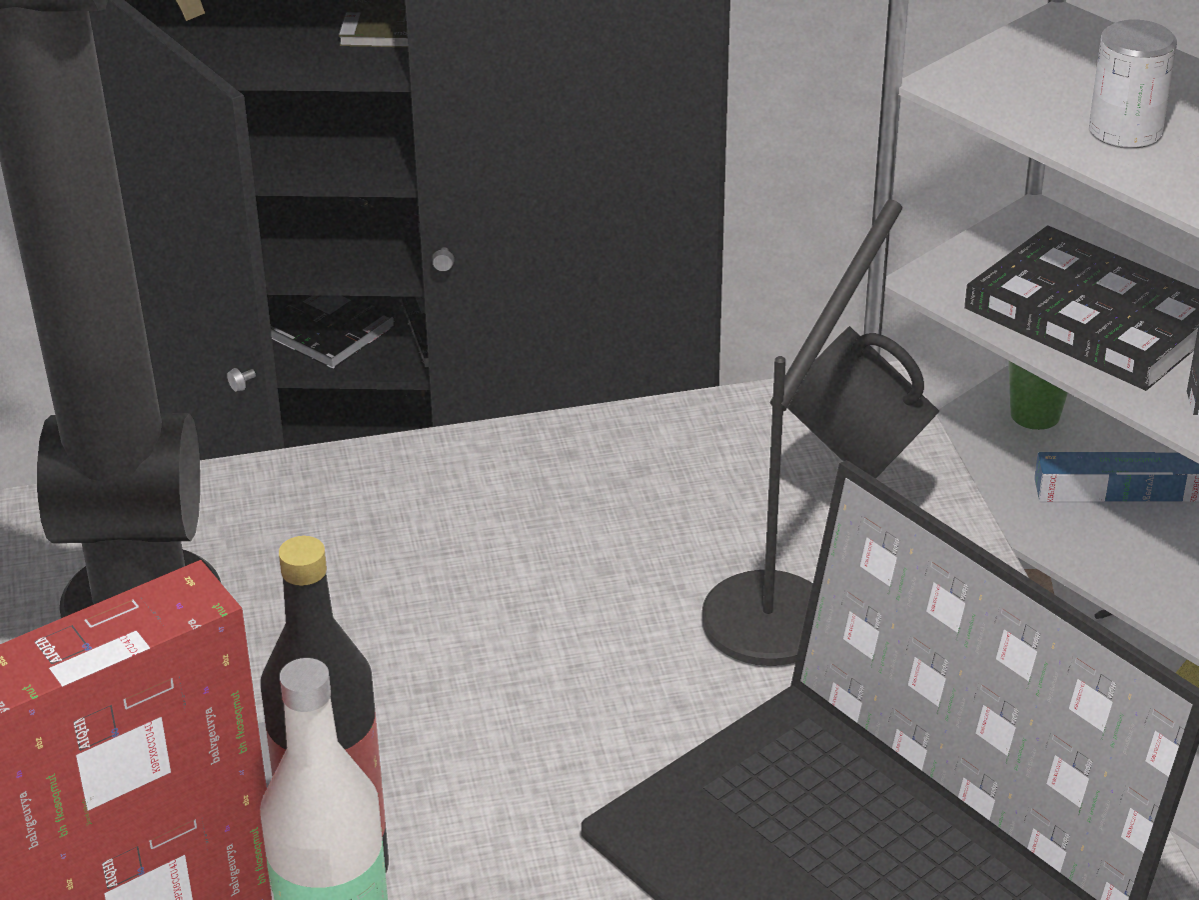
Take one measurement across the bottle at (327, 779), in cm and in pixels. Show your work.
Physical size ≈ 6.3 cm
Edges: (267, 786), (367, 776)
Apparent size = sqrt((367 - 267)^2 + (786 - 776)^2) = 100 px
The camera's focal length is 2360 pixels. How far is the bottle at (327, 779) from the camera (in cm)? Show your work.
Distance from the camera = focal length * physical size / apparent size = 2360 * 6.3 / 100 = 148.7 cm
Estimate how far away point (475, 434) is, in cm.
213.0
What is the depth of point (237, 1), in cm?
298.6
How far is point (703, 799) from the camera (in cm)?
175.9
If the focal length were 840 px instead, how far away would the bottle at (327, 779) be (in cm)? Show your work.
Distance from the camera = focal length * physical size / apparent size = 840 * 6.3 / 100 = 52.9 cm
